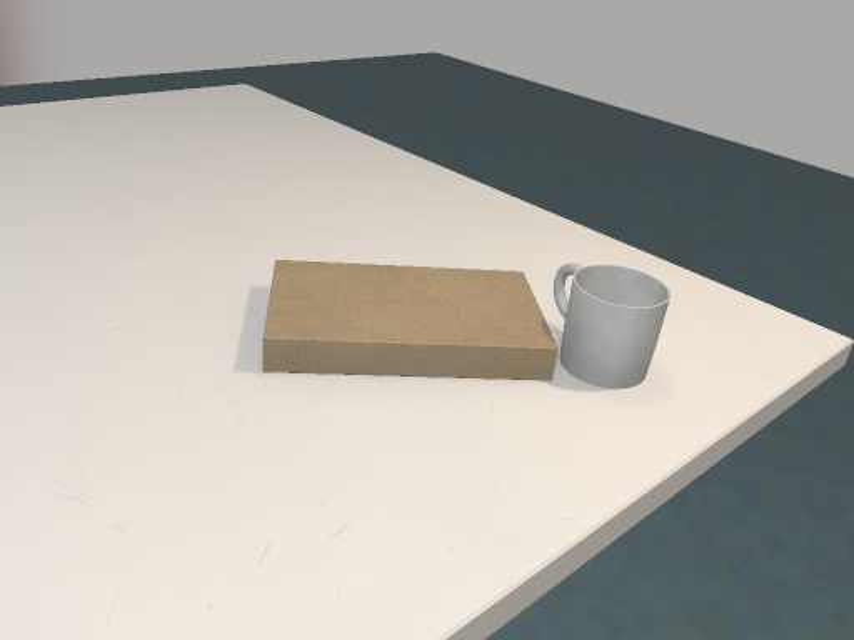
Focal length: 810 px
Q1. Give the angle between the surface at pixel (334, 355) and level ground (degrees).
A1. Around 90°

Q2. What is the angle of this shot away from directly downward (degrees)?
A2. Around 62°

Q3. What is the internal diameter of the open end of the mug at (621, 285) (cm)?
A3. Around 7 cm

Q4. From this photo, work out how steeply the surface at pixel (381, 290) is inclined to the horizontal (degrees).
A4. Around 0°

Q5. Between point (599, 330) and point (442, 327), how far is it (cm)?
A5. Around 12 cm

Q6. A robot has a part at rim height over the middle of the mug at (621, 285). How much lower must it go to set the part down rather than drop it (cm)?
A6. Around 7 cm

